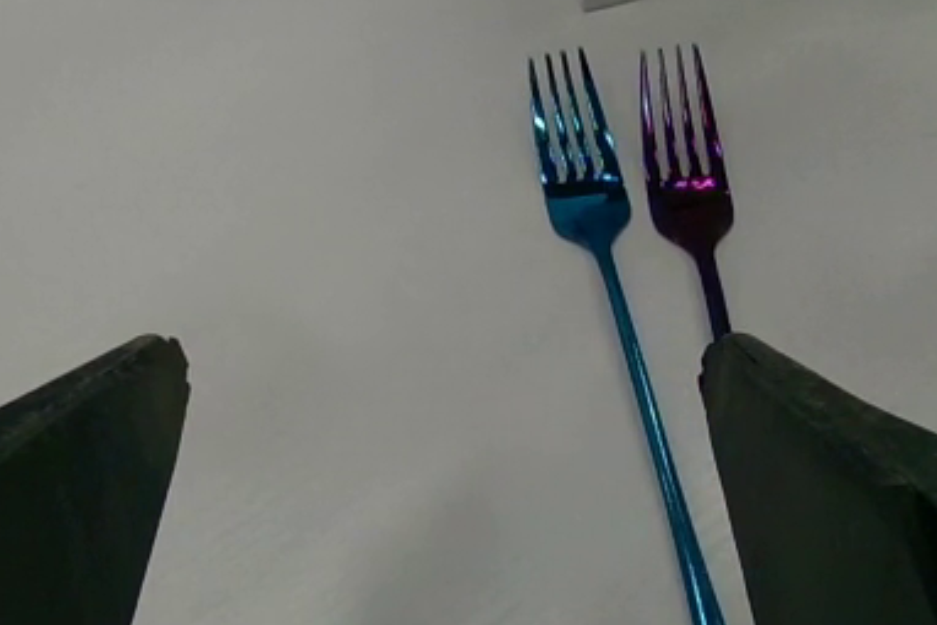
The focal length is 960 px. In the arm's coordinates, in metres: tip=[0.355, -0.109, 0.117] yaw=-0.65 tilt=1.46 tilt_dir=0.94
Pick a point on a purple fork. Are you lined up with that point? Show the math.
Purple fork: pixel (692, 192)
Where the gripper would land if lowered straight down: (510, 539)
Offset right in the image ≈ 0.056 m
Offset up in the image ≈ 0.097 m
Image right, in the arm's axes = (cos(yaw), sin(yaw)) = (cos(-0.65), sin(-0.65)) = (0.796, -0.605)
Image up, in the arm's axes = (-sin(yaw), cos(yaw)) = (0.605, 0.796)
Move = offset right × image right + offset up × image up = 0.056 × (0.796, -0.605) + 0.097 × (0.605, 0.796) = (0.103, 0.043) m
Goal = tip + move = (0.355, -0.109) + (0.103, 0.043) = (0.458, -0.066) m
Distance to move = √(0.103² + 0.043²) = 0.112 m
Lined up (within 0.02 m)? 0.112 ≥ 0.02, so no
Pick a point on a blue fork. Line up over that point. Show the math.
Blue fork: pixel (577, 155)
Where the gripper would land if lowered straight down: (510, 539)
Offset right in the image ≈ 0.024 m
Offset up in the image ≈ 0.111 m
Image right, in the arm's axes = (cos(yaw), sin(yaw)) = (cos(-0.65), sin(-0.65)) = (0.796, -0.605)
Image up, in the arm's axes = (-sin(yaw), cos(yaw)) = (0.605, 0.796)
Move = offset right × image right + offset up × image up = 0.024 × (0.796, -0.605) + 0.111 × (0.605, 0.796) = (0.086, 0.074) m
Goal = tip + move = (0.355, -0.109) + (0.086, 0.074) = (0.441, -0.035) m
Distance to move = √(0.086² + 0.074²) = 0.113 m
Lined up to begin with (within 0.02 m)? 0.113 ≥ 0.02, so no
